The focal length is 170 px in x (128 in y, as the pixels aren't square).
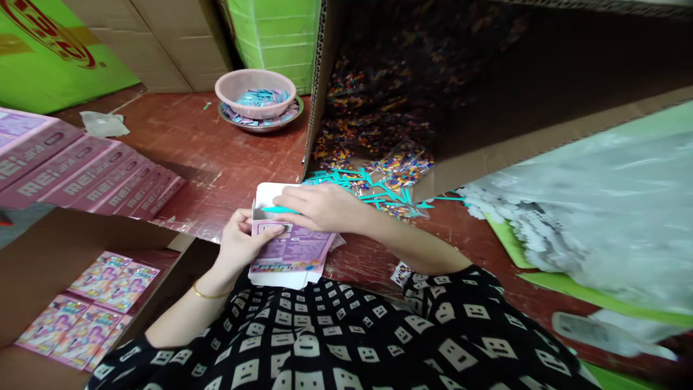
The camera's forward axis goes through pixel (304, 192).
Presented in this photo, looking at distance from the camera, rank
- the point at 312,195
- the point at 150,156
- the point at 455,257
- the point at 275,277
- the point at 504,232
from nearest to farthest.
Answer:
the point at 312,195, the point at 455,257, the point at 275,277, the point at 504,232, the point at 150,156

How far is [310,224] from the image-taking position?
207mm

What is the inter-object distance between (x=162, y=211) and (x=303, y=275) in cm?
45.4

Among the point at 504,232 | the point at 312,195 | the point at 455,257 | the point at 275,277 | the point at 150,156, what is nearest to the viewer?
the point at 312,195

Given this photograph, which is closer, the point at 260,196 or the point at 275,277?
the point at 260,196

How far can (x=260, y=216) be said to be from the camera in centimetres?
25.9

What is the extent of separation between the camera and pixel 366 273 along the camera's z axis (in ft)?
1.37

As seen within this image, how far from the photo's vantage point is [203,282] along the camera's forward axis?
23.7 cm

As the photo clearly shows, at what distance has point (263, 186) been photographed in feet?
0.82

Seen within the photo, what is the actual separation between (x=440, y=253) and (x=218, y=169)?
2.023ft

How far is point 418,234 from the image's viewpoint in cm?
22.2

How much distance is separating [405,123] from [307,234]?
510 mm

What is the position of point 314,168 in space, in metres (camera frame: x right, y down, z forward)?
(0.033, -0.102, 0.540)

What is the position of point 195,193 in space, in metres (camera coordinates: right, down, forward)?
(-0.329, 0.004, 0.514)

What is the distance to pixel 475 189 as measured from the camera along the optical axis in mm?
512

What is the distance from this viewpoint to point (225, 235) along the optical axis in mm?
238

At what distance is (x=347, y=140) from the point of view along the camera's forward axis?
587 millimetres

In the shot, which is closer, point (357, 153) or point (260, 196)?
point (260, 196)

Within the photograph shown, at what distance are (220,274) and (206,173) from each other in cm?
44.4

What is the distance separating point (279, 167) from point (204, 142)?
312 mm

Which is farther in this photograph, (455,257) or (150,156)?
(150,156)

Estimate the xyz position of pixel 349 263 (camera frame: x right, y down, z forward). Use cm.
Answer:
(11.6, 24.0, 42.8)

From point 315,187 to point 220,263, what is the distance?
0.19 metres
